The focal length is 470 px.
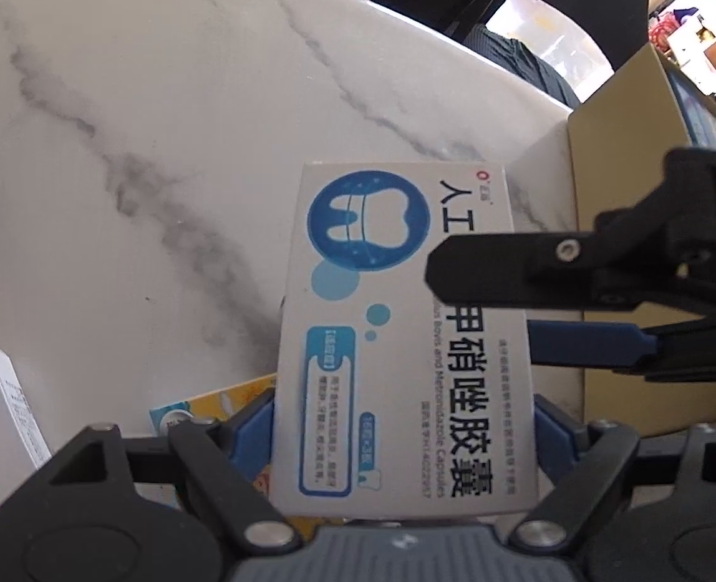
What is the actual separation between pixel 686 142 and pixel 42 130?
0.384 meters

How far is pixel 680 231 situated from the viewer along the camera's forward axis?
6.3 centimetres

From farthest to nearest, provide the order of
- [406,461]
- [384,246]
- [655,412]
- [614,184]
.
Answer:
[614,184], [655,412], [384,246], [406,461]

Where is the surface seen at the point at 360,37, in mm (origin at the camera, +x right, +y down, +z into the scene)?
(-2, -191, 315)

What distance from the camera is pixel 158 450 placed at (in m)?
0.093

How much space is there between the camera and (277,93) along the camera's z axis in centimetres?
26.7

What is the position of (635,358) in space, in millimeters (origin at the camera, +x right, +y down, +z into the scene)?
(107, 27, 156)

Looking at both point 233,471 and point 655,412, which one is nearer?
point 233,471

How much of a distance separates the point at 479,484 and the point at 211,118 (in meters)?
0.229

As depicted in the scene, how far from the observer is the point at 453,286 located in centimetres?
12.1

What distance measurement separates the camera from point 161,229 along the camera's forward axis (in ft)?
0.695

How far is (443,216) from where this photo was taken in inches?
6.34

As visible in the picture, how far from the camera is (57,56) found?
8.50 inches

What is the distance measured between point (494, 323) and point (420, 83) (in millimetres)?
242

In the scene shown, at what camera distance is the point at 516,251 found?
111 millimetres

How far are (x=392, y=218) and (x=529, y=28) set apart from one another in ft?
8.131

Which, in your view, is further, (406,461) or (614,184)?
(614,184)

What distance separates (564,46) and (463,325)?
265.3 centimetres

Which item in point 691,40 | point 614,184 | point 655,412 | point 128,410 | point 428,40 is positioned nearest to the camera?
point 128,410

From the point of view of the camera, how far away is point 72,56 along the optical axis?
220 mm

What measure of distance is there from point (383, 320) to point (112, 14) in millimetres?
280

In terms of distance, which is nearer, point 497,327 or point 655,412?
point 497,327

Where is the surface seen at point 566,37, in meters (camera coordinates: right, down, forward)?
(1.173, -1.485, 2.207)
